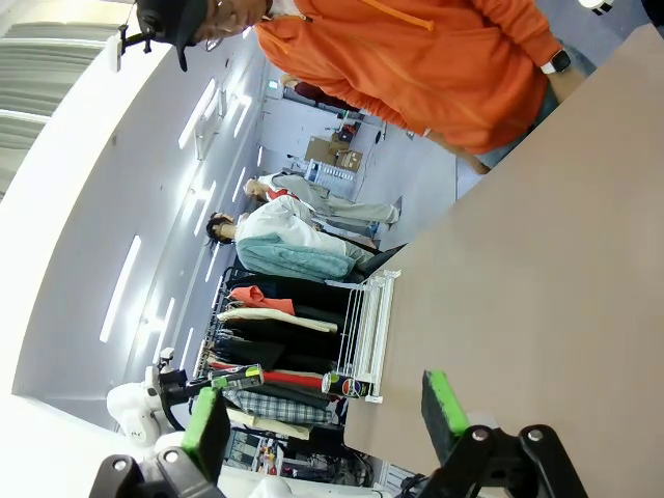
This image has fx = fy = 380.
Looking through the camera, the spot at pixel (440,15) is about 55.4 cm away.
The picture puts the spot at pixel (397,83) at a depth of 65.8 cm.
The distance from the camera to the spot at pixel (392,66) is 63.0 cm.
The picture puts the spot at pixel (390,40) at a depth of 59.4 cm.
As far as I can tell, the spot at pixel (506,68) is 60.5 cm from the camera.
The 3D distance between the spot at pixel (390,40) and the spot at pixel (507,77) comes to 23.9 cm.
